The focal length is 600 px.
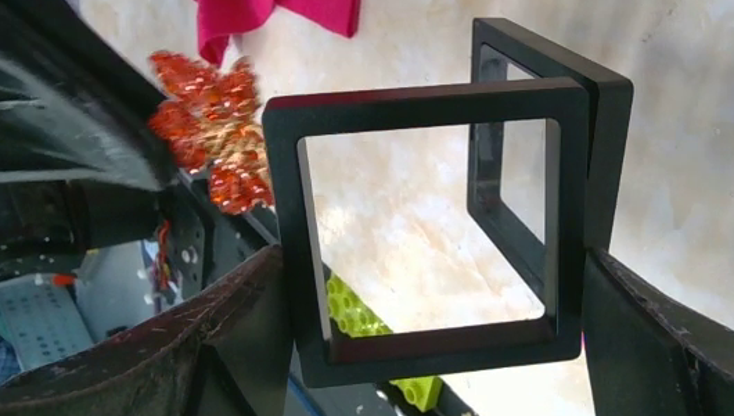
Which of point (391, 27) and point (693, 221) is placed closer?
point (693, 221)

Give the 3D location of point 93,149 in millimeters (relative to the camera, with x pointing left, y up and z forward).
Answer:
(72, 16, 170)

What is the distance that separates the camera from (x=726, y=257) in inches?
6.64

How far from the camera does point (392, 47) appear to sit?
0.907 ft

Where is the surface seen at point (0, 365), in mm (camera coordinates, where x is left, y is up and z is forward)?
(425, -183, 779)

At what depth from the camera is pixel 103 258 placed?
29.31 inches

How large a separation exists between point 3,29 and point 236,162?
6.5 cm

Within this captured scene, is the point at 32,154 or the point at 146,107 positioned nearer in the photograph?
the point at 146,107

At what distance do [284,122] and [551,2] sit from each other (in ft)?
0.411

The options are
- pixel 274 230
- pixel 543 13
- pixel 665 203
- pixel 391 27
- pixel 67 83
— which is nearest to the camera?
pixel 67 83

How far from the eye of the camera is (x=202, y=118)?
0.149 m

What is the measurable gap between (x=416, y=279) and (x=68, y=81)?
0.592 feet

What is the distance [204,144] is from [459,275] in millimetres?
148

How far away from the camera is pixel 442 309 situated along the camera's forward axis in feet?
0.927

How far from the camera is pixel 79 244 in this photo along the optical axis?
19.25 inches

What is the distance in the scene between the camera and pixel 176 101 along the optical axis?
0.151 meters

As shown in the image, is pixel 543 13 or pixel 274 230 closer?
pixel 543 13

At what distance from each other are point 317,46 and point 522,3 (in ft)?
0.463

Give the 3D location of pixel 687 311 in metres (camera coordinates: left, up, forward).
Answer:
(-0.055, -0.018, 0.097)

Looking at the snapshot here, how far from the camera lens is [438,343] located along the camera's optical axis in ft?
0.486

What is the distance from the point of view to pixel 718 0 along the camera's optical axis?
6.15 inches

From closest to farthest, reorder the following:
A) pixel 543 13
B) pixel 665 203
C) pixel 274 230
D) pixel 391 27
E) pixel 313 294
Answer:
pixel 313 294
pixel 665 203
pixel 543 13
pixel 391 27
pixel 274 230

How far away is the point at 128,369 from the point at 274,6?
11.95 inches
